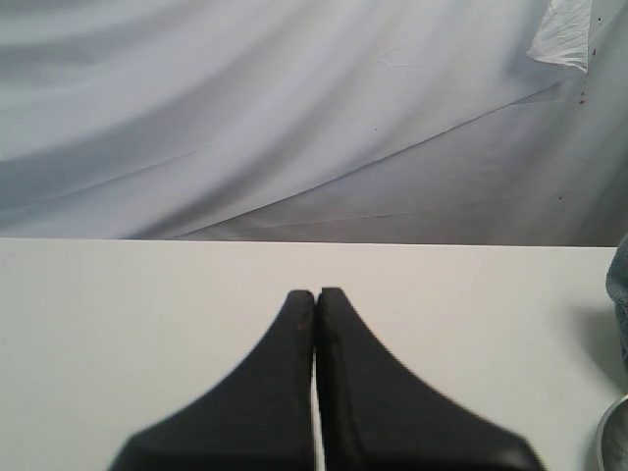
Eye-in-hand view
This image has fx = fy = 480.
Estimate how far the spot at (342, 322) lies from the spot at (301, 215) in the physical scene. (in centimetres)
69.5
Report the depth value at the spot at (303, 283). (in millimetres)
475
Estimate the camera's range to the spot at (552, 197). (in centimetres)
80.6
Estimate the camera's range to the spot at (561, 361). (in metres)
0.356
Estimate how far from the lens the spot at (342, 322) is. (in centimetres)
9.7
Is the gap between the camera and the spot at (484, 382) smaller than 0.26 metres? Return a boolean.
False
